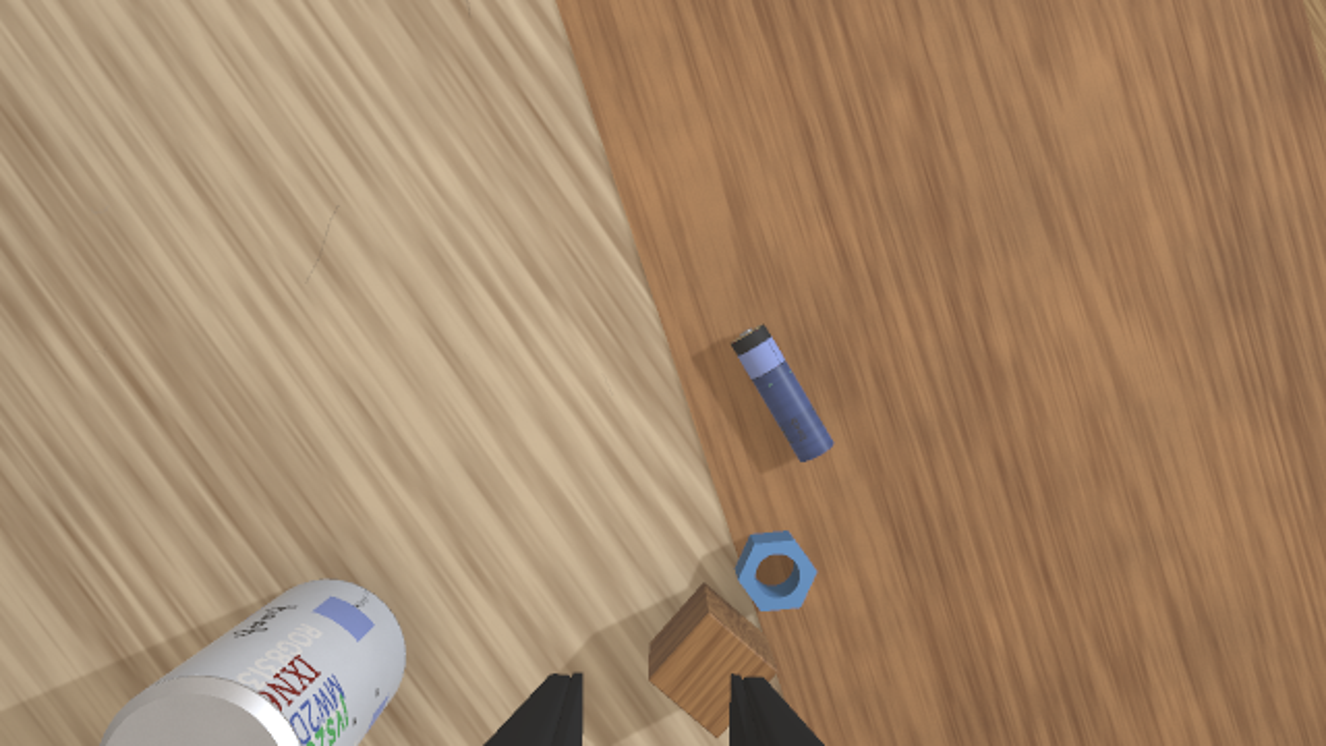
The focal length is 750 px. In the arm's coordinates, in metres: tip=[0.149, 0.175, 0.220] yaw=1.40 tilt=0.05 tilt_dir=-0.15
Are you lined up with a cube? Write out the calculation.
Cube: at (707, 657)
Going straight down, the gripper lands at: (658, 478)
Gap right in the picture: about 0.021 m
Gap up in the picture: about -0.070 m
Picture right, in the arm's axes = (cos(yaw), sin(yaw)) = (cos(1.40), sin(1.40)) = (0.170, 0.985)
Picture up, in the arm's axes = (-sin(yaw), cos(yaw)) = (-0.985, 0.170)
Move = gap right * picture right + gap up * picture up = 0.021 * (0.170, 0.985) + (-0.070) * (-0.985, 0.170) = (0.073, 0.009) m
Goal = tip + move = (0.149, 0.175) + (0.073, 0.009) = (0.222, 0.184) m
Distance to move = sqrt(0.073^2 + 0.009^2) = 0.074 m
Lined up (within 0.02 m)? 0.074 >= 0.02, so no
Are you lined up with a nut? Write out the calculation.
Nut: at (786, 589)
Going straight down, the gripper lands at: (658, 478)
Gap right in the picture: about 0.060 m
Gap up in the picture: about -0.050 m
Picture right, in the arm's axes = (cos(yaw), sin(yaw)) = (cos(1.40), sin(1.40)) = (0.170, 0.985)
Picture up, in the arm's axes = (-sin(yaw), cos(yaw)) = (-0.985, 0.170)
Move = gap right * picture right + gap up * picture up = 0.060 * (0.170, 0.985) + (-0.050) * (-0.985, 0.170) = (0.059, 0.051) m
Goal = tip + move = (0.149, 0.175) + (0.059, 0.051) = (0.208, 0.226) m
Distance to move = sqrt(0.059^2 + 0.051^2) = 0.078 m
Lined up (within 0.02 m)? 0.078 >= 0.02, so no
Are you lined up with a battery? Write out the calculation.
Battery: at (782, 392)
Going straight down, the gripper lands at: (658, 478)
Gap right in the picture: about 0.055 m
Gap up in the picture: about 0.044 m
Picture right, in the arm's axes = (cos(yaw), sin(yaw)) = (cos(1.40), sin(1.40)) = (0.170, 0.985)
Picture up, in the arm's axes = (-sin(yaw), cos(yaw)) = (-0.985, 0.170)
Move = gap right * picture right + gap up * picture up = 0.055 * (0.170, 0.985) + 0.044 * (-0.985, 0.170) = (-0.034, 0.062) m
Goal = tip + move = (0.149, 0.175) + (-0.034, 0.062) = (0.115, 0.237) m
Distance to move = sqrt((-0.034)^2 + 0.062^2) = 0.071 m
Lined up (within 0.02 m)? 0.071 >= 0.02, so no
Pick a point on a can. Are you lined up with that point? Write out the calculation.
Can: at (278, 676)
Going straight down, the gripper lands at: (658, 478)
Gap right in the picture: about -0.138 m
Gap up in the picture: about -0.056 m
Picture right, in the arm's axes = (cos(yaw), sin(yaw)) = (cos(1.40), sin(1.40)) = (0.170, 0.985)
Picture up, in the arm's axes = (-sin(yaw), cos(yaw)) = (-0.985, 0.170)
Move = gap right * picture right + gap up * picture up = -0.138 * (0.170, 0.985) + (-0.056) * (-0.985, 0.170) = (0.032, -0.145) m
Goal = tip + move = (0.149, 0.175) + (0.032, -0.145) = (0.181, 0.030) m
Distance to move = sqrt(0.032^2 + (-0.145)^2) = 0.148 m
Lined up (within 0.02 m)? 0.148 >= 0.02, so no
